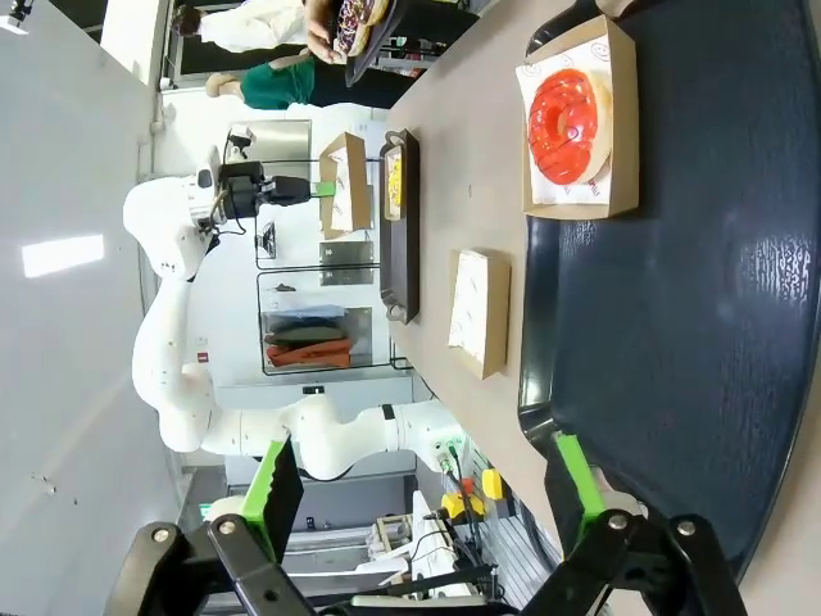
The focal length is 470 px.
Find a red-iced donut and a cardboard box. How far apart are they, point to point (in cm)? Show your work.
Red-iced donut: at (568, 127), depth ≈ 30.4 cm
Cardboard box: at (485, 298), depth ≈ 53.4 cm
Gap across the image ≈ 11.8 cm
Depth gap = 53.4 - 30.4 = 23.0 cm
Straight-line distance = √(gap across the image² + depth gap²) = √(11.8² + 23.0²) = 25.9 cm
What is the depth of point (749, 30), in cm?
17.1
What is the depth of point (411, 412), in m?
1.085
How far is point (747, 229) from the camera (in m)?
0.204
